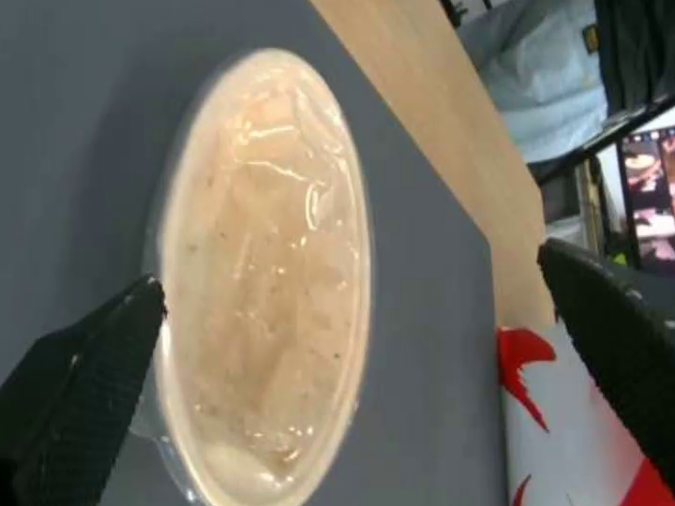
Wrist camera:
what is distance of the white-and-red takeout bag located at (574, 468) to the camera
Use m. Roughly is fine. Answer in a sentence.
Answer: From where the picture was taken, the white-and-red takeout bag located at (574, 468) is about 0.55m away.
What distance is the shallow tan pulp bowl located at (263, 282) from the camera at, in m? Roughly is fine. Answer in a sentence.
Answer: From the look of it, the shallow tan pulp bowl located at (263, 282) is 0.31m from the camera.
Work out how far the spot at pixel (184, 227) is from the camera's viewpoint. Use m. Roughly is fine. Answer in a sentence.
Answer: In camera coordinates, the spot at pixel (184, 227) has a depth of 0.22m.
